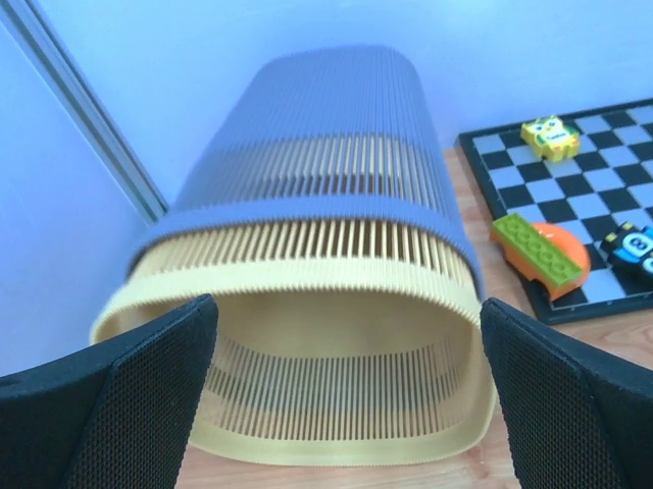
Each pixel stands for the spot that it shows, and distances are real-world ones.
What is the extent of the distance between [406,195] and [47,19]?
1.535ft

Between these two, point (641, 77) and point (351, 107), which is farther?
point (641, 77)

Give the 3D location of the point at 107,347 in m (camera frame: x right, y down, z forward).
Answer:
(-0.048, 0.023, 0.099)

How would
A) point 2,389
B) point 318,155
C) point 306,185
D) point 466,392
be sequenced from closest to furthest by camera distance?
point 2,389, point 306,185, point 318,155, point 466,392

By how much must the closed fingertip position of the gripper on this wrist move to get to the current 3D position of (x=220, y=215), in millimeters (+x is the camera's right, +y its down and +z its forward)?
(-69, -37, 113)

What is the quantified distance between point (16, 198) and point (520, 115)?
24.22 inches

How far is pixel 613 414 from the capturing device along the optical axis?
72mm

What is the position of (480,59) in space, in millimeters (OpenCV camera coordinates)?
(194, -233, 545)

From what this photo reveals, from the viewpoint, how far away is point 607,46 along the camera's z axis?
1.760 feet

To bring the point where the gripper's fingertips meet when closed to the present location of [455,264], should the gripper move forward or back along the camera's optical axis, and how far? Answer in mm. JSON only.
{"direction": "forward", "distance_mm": 97}

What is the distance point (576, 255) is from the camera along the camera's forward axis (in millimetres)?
439

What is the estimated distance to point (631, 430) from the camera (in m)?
0.067

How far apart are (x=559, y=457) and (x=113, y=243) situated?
0.585 m

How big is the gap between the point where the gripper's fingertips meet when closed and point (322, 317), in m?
0.333

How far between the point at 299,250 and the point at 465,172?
0.433 m

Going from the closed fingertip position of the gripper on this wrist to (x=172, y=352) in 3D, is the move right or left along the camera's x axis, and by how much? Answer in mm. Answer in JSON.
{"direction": "left", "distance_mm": 47}

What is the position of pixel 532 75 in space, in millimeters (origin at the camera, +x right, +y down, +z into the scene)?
(271, -222, 565)

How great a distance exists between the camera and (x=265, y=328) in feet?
1.515

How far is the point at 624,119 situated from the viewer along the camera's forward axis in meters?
0.574

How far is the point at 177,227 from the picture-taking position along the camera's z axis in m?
0.269

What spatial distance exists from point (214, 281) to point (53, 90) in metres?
0.430

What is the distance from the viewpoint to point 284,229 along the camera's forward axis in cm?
24.4

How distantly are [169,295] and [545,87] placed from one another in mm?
566

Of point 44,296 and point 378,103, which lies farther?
point 44,296

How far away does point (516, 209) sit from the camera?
510mm

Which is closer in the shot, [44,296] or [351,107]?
[351,107]

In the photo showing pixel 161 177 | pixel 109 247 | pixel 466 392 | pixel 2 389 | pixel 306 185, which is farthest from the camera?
pixel 161 177
